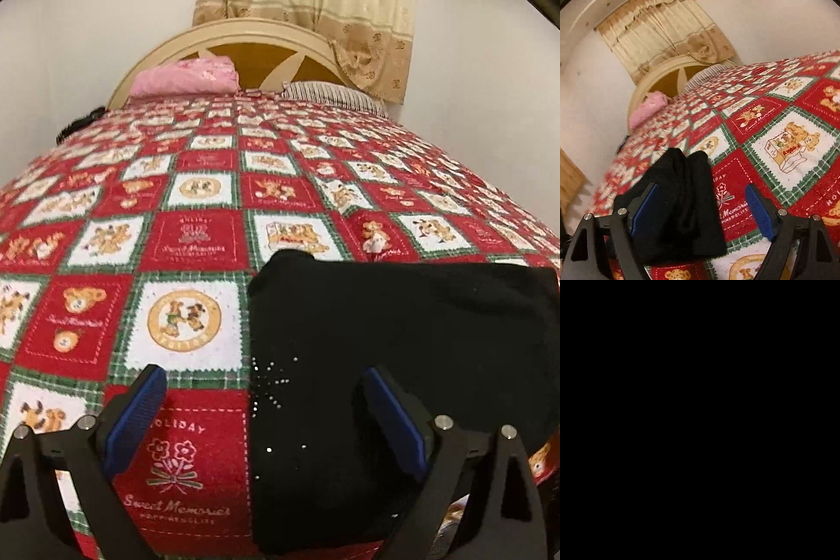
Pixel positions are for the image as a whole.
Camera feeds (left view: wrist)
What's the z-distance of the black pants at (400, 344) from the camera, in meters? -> 0.137
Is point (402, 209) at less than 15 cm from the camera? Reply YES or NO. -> NO
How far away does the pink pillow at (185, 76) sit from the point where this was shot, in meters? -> 0.968
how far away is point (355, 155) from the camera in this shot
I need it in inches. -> 18.3
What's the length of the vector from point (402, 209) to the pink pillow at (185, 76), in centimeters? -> 129.3
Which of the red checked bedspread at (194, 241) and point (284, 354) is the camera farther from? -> red checked bedspread at (194, 241)
